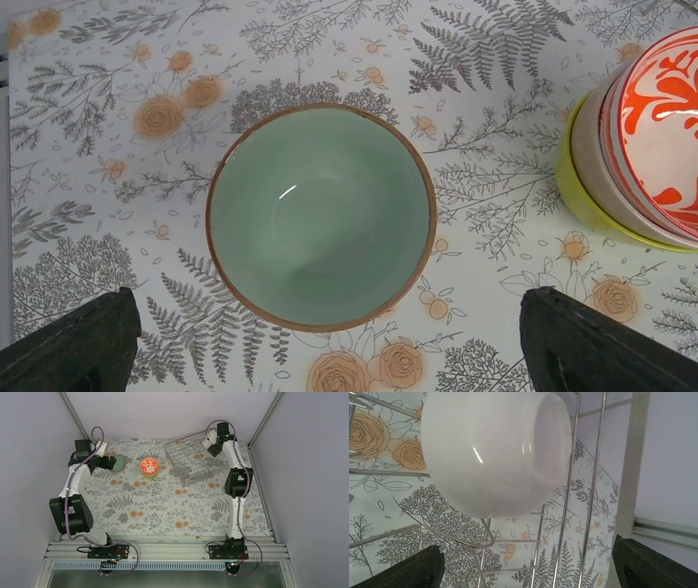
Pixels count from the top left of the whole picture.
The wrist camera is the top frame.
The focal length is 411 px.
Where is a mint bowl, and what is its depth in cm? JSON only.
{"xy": [321, 216], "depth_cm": 25.3}
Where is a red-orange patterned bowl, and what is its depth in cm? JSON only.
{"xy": [671, 127], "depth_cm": 24.8}
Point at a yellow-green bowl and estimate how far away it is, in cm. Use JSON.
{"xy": [592, 213], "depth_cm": 24.0}
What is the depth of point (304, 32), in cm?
35.3
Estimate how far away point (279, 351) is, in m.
0.263
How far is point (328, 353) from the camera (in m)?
0.262
